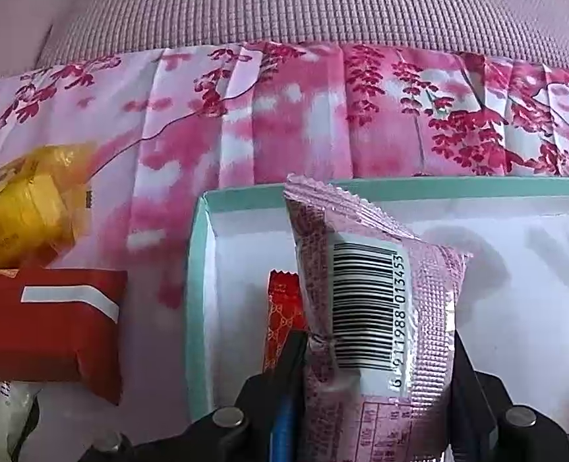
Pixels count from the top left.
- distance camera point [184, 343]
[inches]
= 5.2
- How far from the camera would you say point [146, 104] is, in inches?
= 9.2
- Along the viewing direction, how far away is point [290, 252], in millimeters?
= 180
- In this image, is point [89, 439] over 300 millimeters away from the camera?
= No.
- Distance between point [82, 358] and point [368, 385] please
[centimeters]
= 10.6
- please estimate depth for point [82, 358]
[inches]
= 5.1
